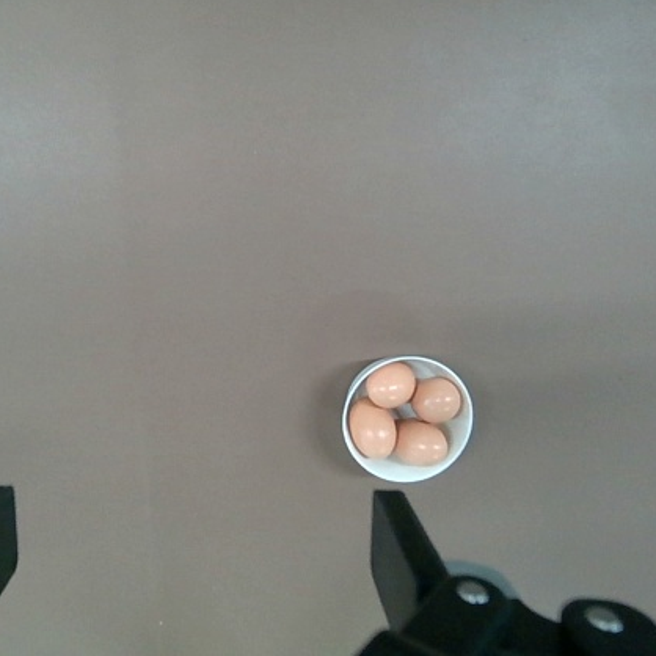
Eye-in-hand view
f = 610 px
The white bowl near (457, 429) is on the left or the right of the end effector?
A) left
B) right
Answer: B)
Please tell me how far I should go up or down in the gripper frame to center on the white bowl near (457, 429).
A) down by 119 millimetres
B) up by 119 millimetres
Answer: A)
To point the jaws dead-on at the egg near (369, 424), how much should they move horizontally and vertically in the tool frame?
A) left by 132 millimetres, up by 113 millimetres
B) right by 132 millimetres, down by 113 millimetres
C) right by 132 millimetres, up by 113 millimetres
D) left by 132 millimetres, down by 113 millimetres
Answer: B)
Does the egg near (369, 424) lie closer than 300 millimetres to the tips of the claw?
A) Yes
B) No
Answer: B)
